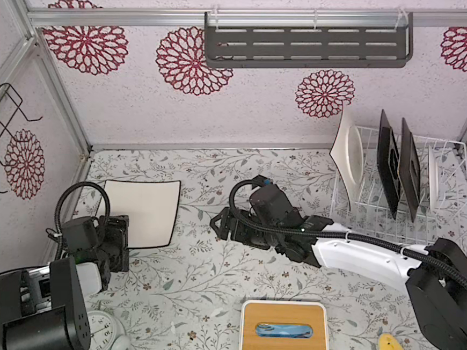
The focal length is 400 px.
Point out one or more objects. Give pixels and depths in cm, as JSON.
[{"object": "white square plate black rim", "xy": [347, 151], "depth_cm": 97.3}, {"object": "white wooden tissue box", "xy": [285, 332], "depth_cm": 85.8}, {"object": "yellow sponge piece", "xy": [388, 344], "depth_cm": 83.9}, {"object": "small white round plate", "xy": [433, 169], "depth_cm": 99.8}]
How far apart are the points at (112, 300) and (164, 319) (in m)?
0.13
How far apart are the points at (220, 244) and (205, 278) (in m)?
0.10
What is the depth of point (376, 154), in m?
0.92
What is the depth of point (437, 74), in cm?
110.1
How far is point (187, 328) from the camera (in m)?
0.88
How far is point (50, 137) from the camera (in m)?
1.07
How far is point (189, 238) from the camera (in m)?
1.03
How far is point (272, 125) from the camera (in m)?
1.24
